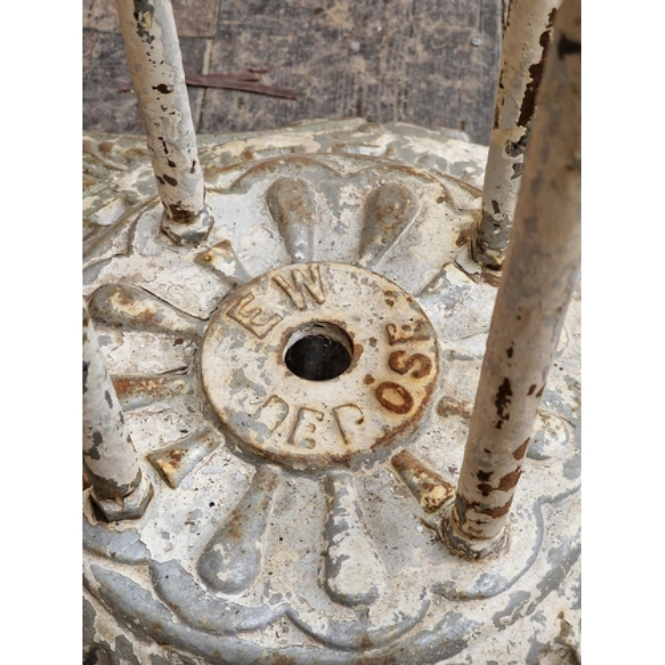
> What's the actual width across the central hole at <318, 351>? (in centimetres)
Something like 2.4 cm.
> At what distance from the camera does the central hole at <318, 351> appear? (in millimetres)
Roughly 620 mm from the viewpoint.
